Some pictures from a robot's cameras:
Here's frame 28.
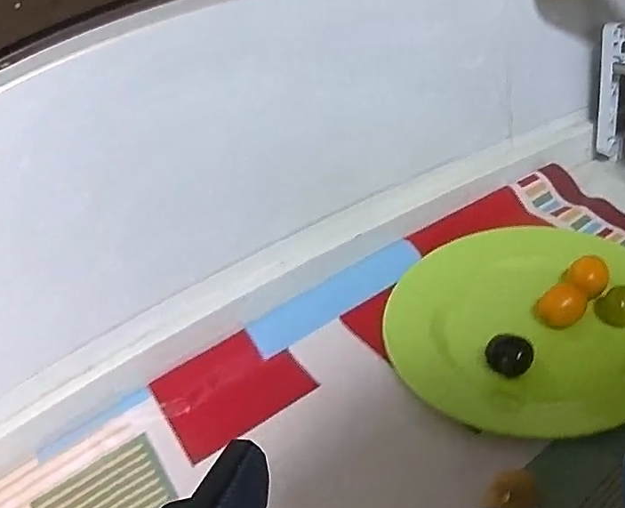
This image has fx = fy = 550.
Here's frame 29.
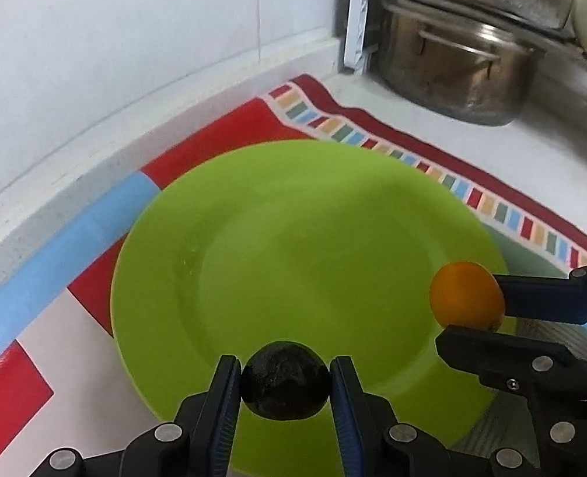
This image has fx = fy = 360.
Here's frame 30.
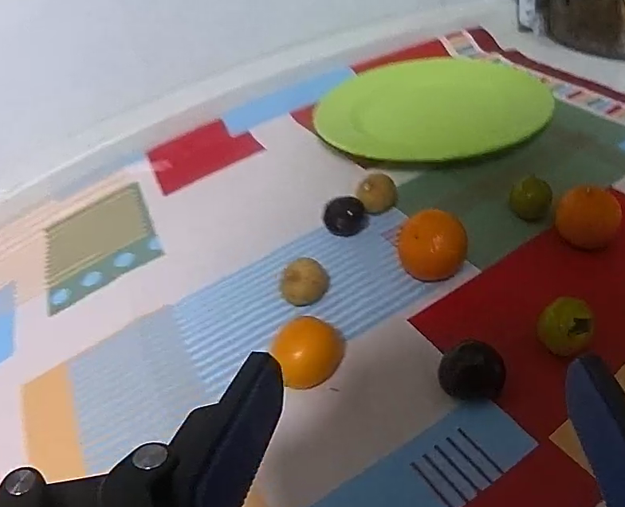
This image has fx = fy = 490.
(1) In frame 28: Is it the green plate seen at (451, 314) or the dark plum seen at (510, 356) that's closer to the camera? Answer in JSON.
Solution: {"estimate": "dark plum"}
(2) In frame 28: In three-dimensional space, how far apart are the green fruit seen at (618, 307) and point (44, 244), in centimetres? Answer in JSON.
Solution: {"estimate_cm": 39.4}
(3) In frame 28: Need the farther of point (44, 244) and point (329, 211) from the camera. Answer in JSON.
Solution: {"estimate": "point (329, 211)"}
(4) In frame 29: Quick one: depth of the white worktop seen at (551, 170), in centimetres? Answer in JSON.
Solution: {"estimate_cm": 30.6}
